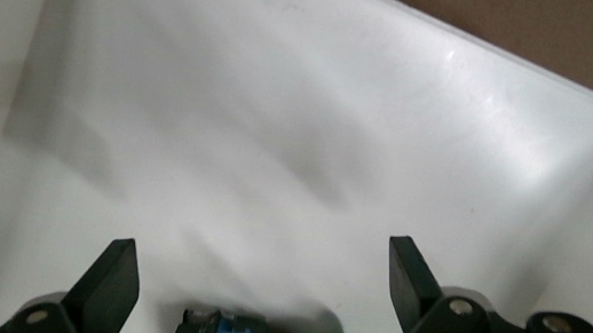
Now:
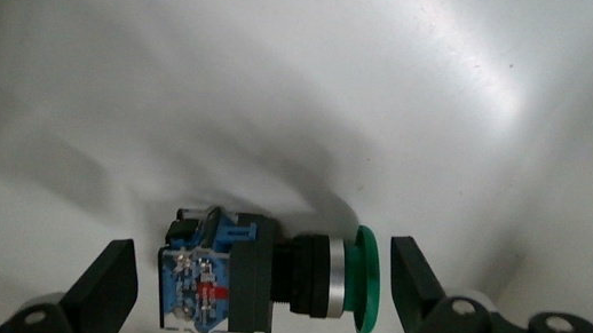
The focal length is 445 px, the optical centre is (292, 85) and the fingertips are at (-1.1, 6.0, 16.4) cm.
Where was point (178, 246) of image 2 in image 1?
out of view
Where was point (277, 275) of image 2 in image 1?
out of view
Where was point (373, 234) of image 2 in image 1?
out of view
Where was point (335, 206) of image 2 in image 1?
[324, 315]
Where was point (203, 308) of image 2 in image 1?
out of view
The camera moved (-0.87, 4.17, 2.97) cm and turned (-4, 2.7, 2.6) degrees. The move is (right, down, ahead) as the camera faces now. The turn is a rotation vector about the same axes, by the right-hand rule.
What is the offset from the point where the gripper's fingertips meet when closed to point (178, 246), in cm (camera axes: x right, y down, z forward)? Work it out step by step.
Same point in image 1: out of view, so can't triangulate
Depth by eye ≈ 15.6 cm
Right of the camera = (x - centre x) × depth / focal length = (178 - 292) × 15.6 / 445 = -4.0 cm
Down from the camera = (y - centre y) × depth / focal length = (246 - 85) × 15.6 / 445 = 5.6 cm
Offset = (right, down, depth) - fingertips = (-4.0, 5.6, 15.6) - (-1.1, 6.0, 16.4) = (-2.9, -0.4, -0.8) cm
Is that point where the fingertips would close? maybe
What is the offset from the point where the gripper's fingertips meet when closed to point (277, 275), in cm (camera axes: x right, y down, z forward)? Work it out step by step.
Same point in image 1: out of view, so can't triangulate
Depth by eye ≈ 15.9 cm
Right of the camera = (x - centre x) × depth / focal length = (277 - 292) × 15.9 / 445 = -0.5 cm
Down from the camera = (y - centre y) × depth / focal length = (275 - 85) × 15.9 / 445 = 6.8 cm
Offset = (right, down, depth) - fingertips = (-0.5, 6.8, 15.9) - (-1.1, 6.0, 16.4) = (0.6, 0.8, -0.5) cm
Is that point where the fingertips would close? yes
